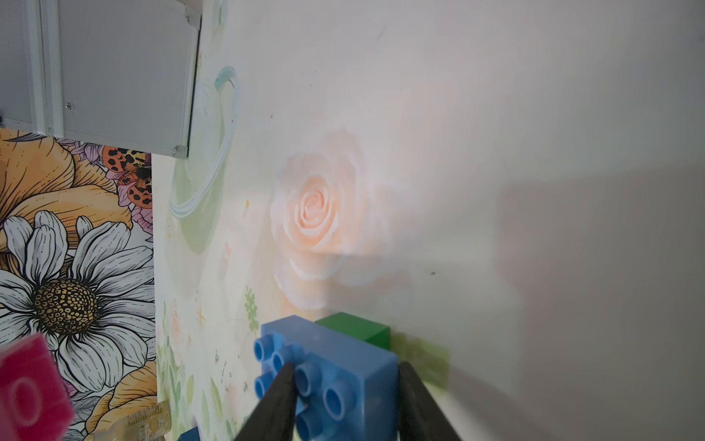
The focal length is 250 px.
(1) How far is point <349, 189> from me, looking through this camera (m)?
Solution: roughly 0.133m
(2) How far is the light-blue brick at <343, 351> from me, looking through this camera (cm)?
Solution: roughly 9.9cm
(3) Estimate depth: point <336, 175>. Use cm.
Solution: roughly 14.0cm
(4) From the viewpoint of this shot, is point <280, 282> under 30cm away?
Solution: yes
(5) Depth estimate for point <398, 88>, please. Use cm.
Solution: roughly 11.1cm
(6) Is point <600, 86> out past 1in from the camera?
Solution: yes
